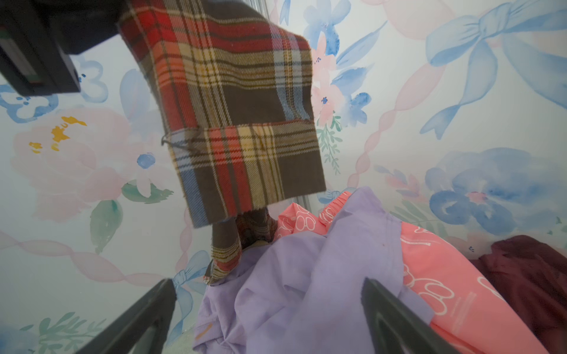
Would shoving the coral-pink cloth at (475, 321) rightward bring it closer to the middle of the picture?

no

If the robot kept only the right half of the image, would the part of the coral-pink cloth at (475, 321) still be visible?

yes

